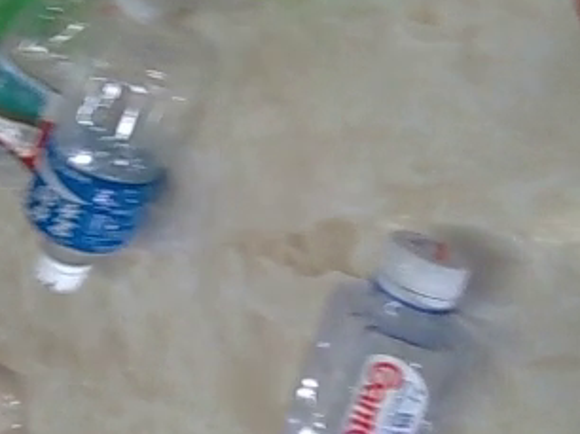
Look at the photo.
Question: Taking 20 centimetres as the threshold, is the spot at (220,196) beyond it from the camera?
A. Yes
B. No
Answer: A

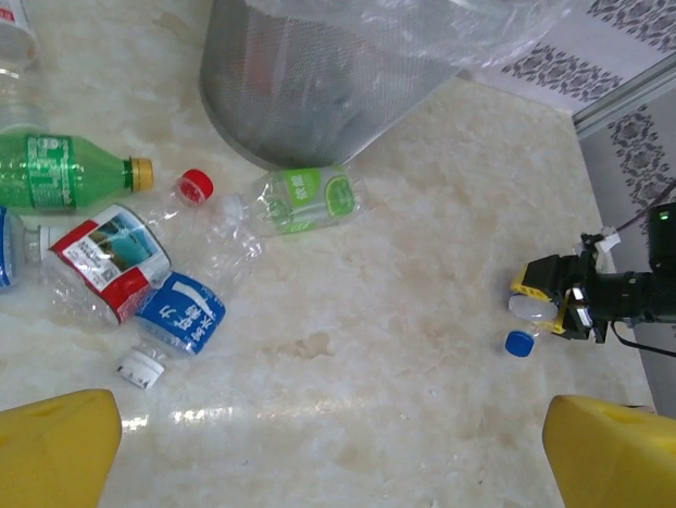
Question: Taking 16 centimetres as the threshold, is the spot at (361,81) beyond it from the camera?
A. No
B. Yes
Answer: B

